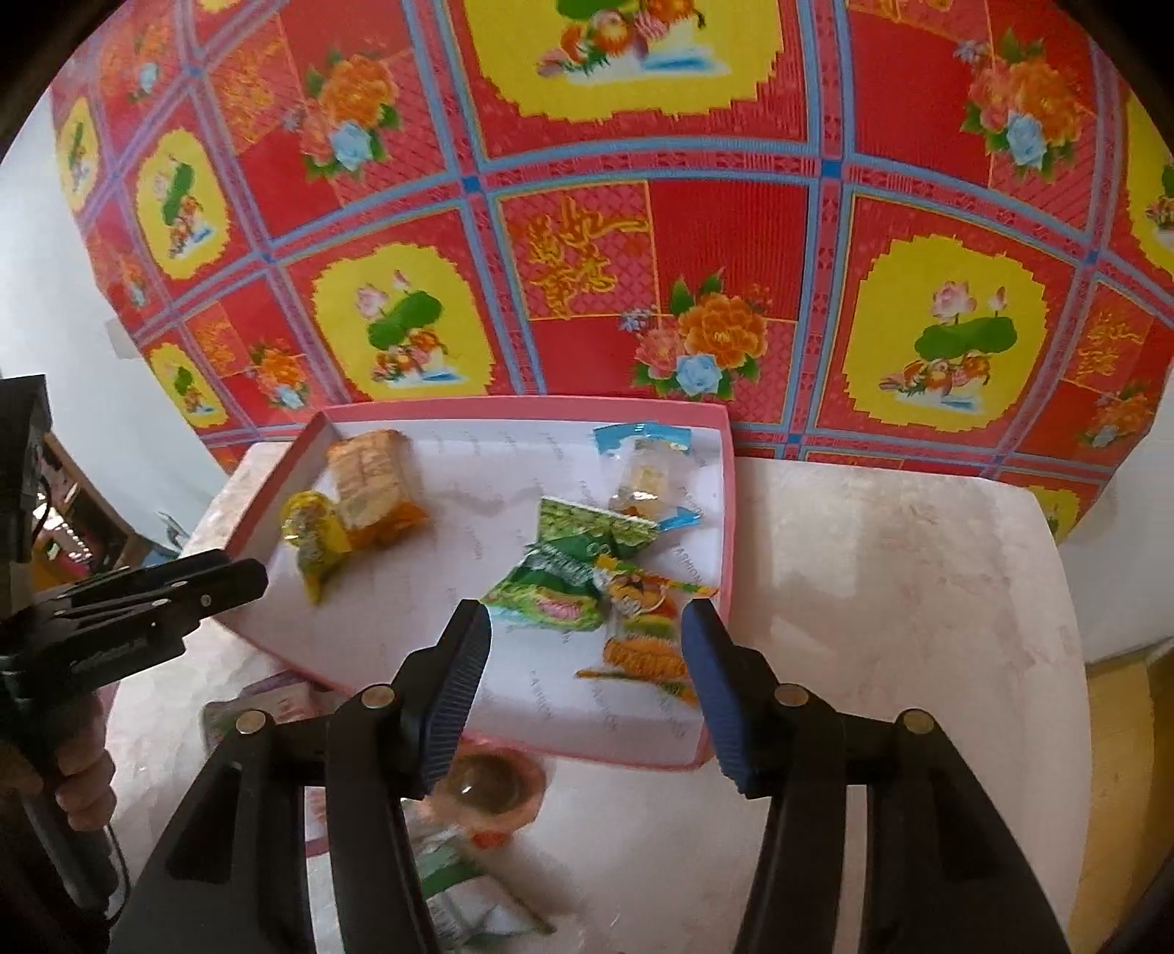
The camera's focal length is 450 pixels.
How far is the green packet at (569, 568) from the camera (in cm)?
19.2
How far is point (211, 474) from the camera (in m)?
0.450
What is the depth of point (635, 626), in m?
0.161
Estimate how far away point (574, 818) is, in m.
0.138
